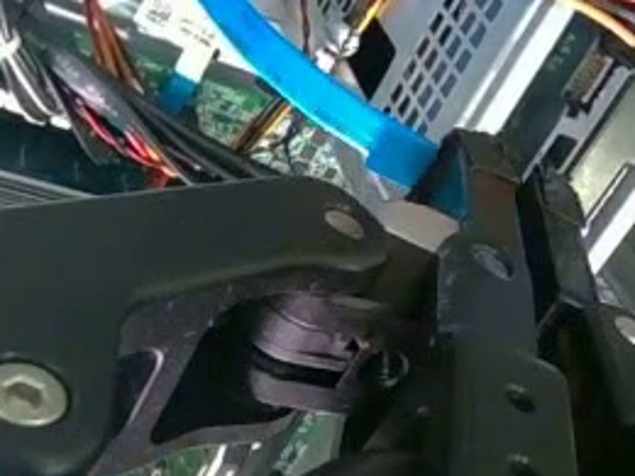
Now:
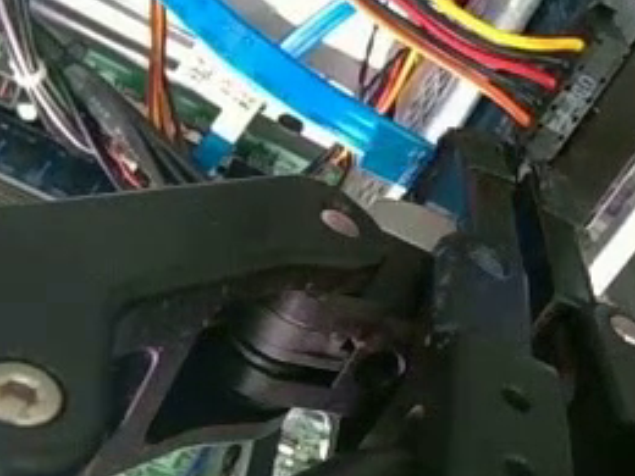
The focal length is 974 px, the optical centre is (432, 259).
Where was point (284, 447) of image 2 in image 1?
hidden
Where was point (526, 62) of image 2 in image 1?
out of view
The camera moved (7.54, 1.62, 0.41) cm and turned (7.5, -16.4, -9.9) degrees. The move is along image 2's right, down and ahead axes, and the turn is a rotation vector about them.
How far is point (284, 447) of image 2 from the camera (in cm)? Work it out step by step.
Same point in image 1: hidden, so can't triangulate
Depth by eye ≈ 38.3 cm
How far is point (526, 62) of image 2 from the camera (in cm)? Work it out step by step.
Same point in image 1: out of view, so can't triangulate
Depth by eye ≈ 15.5 cm
